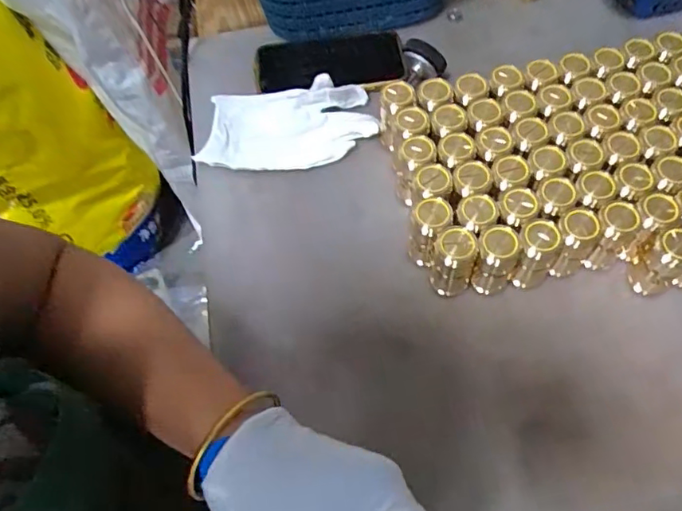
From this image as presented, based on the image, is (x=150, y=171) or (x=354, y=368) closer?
(x=354, y=368)

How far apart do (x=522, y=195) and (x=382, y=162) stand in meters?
0.151

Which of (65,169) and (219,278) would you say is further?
(65,169)

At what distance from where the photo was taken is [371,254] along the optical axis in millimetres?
459

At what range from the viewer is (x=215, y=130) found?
52.0 centimetres

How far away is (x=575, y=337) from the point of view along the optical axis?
0.407 metres

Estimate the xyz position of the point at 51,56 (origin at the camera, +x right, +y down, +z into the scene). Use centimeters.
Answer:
(-41.9, -29.0, 82.2)

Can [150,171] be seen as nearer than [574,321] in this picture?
No

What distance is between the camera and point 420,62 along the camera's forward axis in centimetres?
52.5

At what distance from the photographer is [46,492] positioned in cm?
25.6

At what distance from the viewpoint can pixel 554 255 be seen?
405 mm

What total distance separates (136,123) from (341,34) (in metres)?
0.389

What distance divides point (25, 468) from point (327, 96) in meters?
0.387

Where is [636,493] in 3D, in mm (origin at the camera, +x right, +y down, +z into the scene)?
(202, 163, 353)

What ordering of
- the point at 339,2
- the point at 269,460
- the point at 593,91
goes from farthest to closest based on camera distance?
the point at 339,2, the point at 593,91, the point at 269,460

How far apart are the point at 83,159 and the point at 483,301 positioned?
2.360 feet

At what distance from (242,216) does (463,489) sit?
290 millimetres

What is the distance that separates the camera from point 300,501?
0.233 metres

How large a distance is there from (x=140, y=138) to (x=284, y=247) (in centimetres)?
49.1

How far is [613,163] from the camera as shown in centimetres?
42.6

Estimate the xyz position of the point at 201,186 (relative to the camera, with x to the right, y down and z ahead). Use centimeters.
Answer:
(-13.0, -6.5, 51.8)

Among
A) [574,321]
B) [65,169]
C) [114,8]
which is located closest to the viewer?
[574,321]

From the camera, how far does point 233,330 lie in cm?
43.5
